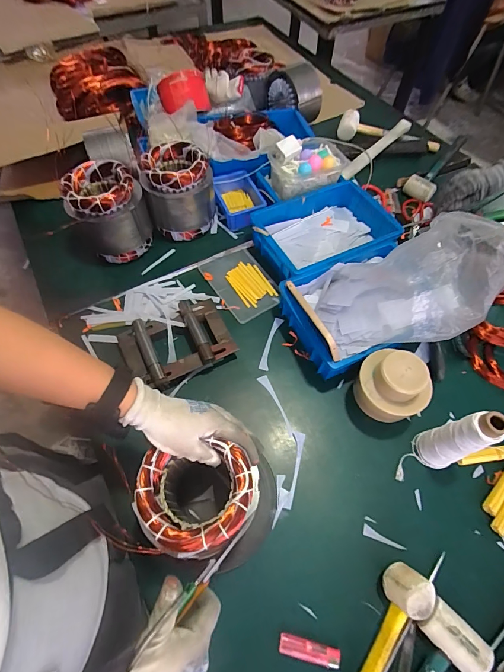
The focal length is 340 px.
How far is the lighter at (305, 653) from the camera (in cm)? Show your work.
Edges: (278, 641), (340, 660)
Real span: about 8.4 cm
Span in the image = sqrt((340 - 278)^2 + (660 - 641)^2) = 65 px
Distance = focal length * real span / span in the image = 340 * 8.4 / 65 = 43.9 cm
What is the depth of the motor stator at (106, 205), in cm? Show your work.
Edges: (81, 163), (140, 257)
Real span: about 23.5 cm
Span in the image = sqrt((140 - 81)^2 + (257 - 163)^2) = 111 px
Distance = focal length * real span / span in the image = 340 * 23.5 / 111 = 72.0 cm
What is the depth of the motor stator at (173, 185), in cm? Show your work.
Edges: (178, 142), (178, 242)
Real span: about 22.4 cm
Span in the image = 242 - 142 = 100 px
Distance = focal length * real span / span in the image = 340 * 22.4 / 100 = 76.2 cm
